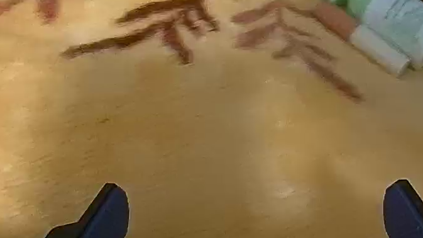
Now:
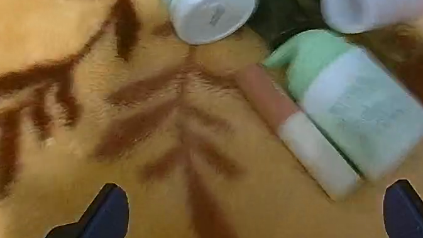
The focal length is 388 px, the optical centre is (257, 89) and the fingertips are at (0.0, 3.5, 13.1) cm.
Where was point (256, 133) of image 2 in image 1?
[335, 40]
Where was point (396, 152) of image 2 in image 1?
out of view
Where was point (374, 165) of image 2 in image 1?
[417, 49]
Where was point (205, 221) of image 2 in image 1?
[328, 77]
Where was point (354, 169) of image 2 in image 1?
[404, 54]
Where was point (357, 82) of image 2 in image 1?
[397, 0]
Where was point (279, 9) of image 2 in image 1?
out of view
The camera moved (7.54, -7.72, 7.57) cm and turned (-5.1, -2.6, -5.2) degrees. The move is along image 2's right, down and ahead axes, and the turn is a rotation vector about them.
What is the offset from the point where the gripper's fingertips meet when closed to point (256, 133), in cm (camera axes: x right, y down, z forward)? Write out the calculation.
Same point in image 1: (335, 40)
Lens distortion: small
Corrected for the turn = (335, 40) rotated by (5.1, 2.6, 5.2) degrees = (361, 12)
Parallax in y = 12 - 133 = -121 px
Pixels from centre = 12 - 89 = -77 px
Depth = (focal length * move down - pixels from centre * move ahead) / parallax = (388 * (-7.72) - (-77) * 7.57) / (-121) = (-2995.36 - (-582.89)) / (-121) = -2412.47 / (-121) = 19.9 cm
Right of the camera = (x - centre x) * depth / focal length = (256 - 257) * 19.9 / 388 = -0.1 cm
Down from the camera = (y - centre y) * depth / focal length = (133 - 89) * 19.9 / 388 = 2.3 cm
From the fingertips = (right, down, depth) - fingertips = (-0.1, 2.3, 19.9) - (0.0, 3.5, 13.1) = (-0.1, -1.2, 6.8) cm
Would the fingertips close on that exact spot? no
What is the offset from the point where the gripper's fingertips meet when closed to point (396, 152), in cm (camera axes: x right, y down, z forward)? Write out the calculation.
Same point in image 1: out of view, so can't triangulate
Estimated depth ≈ 16.8 cm
Right of the camera ≈ 6.3 cm
Down from the camera ≈ 2.9 cm
From the fingertips = (right, down, depth) - fingertips = (6.3, 2.9, 16.8) - (0.0, 3.5, 13.1) = (6.3, -0.6, 3.7) cm
Would the fingertips close on that exact spot? no
